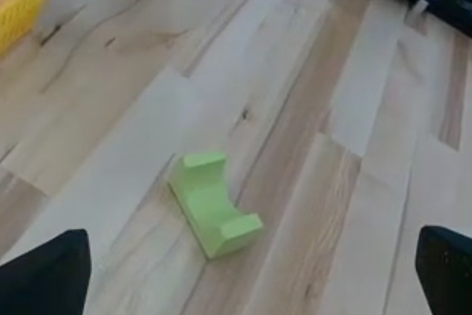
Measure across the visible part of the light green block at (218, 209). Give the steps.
True span: about 6.5 cm
Edge pixels: (190, 155), (239, 249)
Span in pixels = sqrt((239 - 190)^2 + (249 - 155)^2) = 106 px
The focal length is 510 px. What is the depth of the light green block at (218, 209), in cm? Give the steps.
Distance = focal length * true span / span in pixels = 510 * 6.5 / 106 = 31.3 cm
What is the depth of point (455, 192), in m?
0.43
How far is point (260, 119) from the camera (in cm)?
40.0
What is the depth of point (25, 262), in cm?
8.7
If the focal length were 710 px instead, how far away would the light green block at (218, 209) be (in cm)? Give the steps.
Distance = focal length * true span / span in pixels = 710 * 6.5 / 106 = 43.5 cm
